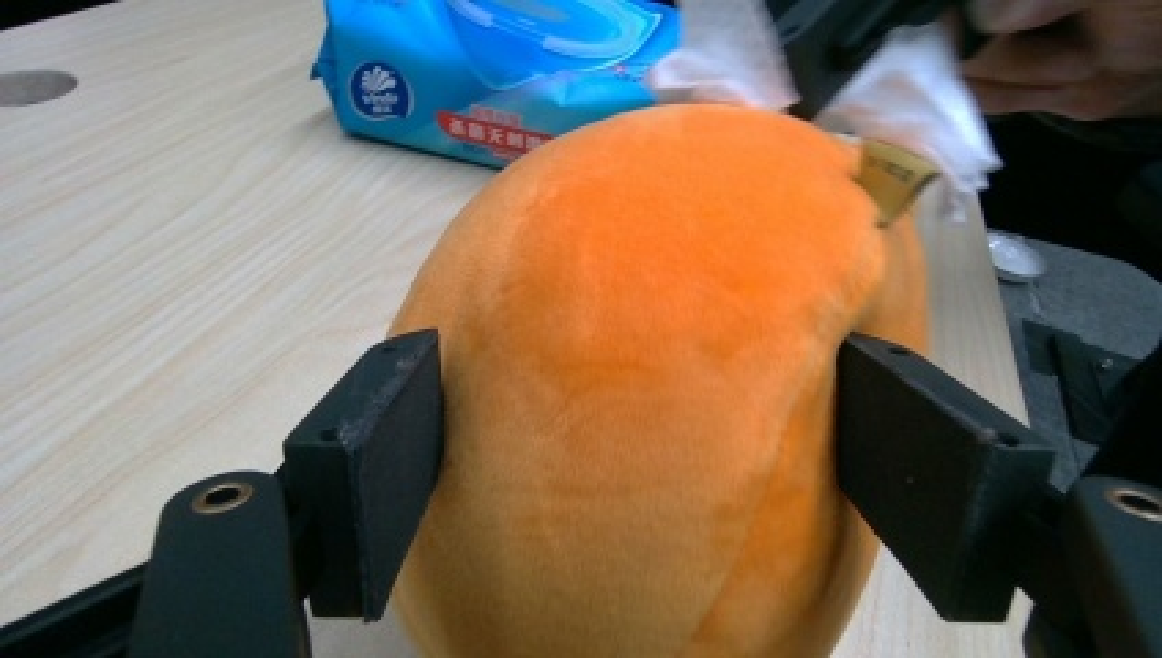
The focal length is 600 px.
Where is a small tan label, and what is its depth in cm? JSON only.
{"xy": [894, 174], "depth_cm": 9.3}
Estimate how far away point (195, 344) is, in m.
0.21
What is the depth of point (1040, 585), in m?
0.06
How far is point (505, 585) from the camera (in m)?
0.08
